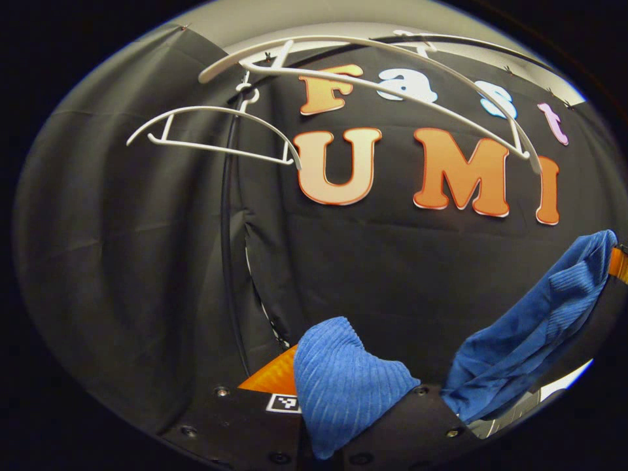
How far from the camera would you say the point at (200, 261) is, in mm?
The depth is 647 millimeters.
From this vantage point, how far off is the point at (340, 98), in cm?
60.2 centimeters.
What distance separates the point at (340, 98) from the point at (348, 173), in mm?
~338 millimeters
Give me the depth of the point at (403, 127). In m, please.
0.555 meters from the camera.
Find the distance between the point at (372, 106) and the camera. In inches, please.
Its depth is about 22.6 inches.
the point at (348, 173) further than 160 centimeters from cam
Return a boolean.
false
